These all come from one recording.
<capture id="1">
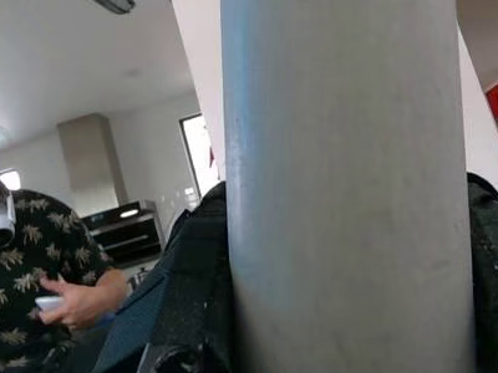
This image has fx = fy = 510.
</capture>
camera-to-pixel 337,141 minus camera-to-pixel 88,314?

-39.1 inches

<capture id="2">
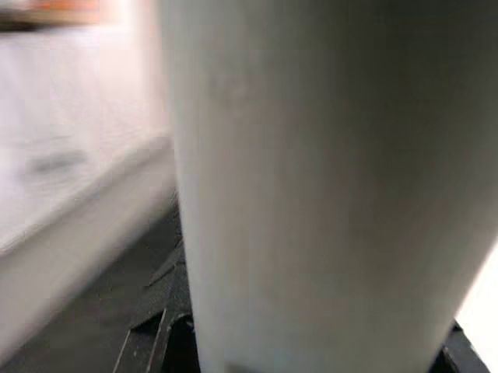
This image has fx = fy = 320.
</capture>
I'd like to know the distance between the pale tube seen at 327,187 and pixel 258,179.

0.4 inches

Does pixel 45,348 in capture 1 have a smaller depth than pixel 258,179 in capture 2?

No

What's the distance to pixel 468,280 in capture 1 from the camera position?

2.6 inches

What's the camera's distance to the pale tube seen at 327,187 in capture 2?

1.8 inches

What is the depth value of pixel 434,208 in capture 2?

1.8 inches

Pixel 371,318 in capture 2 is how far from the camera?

2.2 inches

